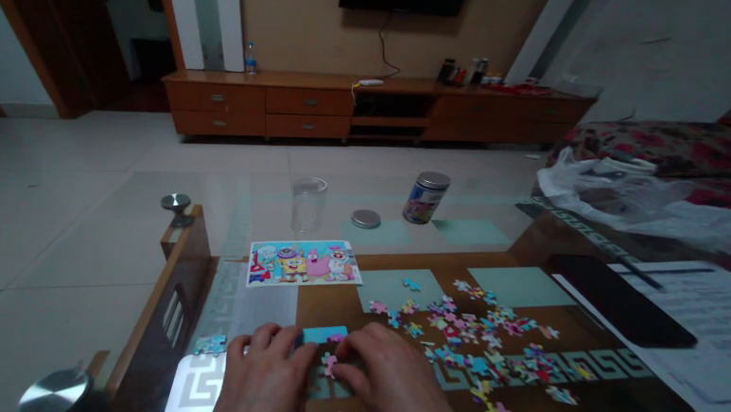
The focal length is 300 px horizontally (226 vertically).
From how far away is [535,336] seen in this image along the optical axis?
1.364 feet

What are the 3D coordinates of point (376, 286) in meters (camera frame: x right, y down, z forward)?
(0.011, 0.146, 0.435)

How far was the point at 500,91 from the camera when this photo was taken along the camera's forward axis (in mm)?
1837

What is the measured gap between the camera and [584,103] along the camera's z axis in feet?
6.535

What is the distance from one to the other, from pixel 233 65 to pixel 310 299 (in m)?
1.666

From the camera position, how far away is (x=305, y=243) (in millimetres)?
466

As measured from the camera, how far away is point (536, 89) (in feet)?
6.176

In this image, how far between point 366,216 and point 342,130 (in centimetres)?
122.6

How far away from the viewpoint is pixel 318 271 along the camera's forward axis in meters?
0.427

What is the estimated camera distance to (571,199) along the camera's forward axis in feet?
2.316

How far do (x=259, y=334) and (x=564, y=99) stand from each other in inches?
91.91

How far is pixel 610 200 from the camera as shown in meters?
0.674

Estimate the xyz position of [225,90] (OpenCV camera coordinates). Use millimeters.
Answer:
(-680, -746, 1283)

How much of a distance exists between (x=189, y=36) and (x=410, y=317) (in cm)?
193.1

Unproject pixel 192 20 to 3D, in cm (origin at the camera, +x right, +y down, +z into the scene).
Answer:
(-88.7, -126.8, 128.7)

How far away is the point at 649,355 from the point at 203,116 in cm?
169.7

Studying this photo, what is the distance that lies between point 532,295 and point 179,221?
62.9 cm

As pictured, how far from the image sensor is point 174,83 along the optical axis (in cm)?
118.7
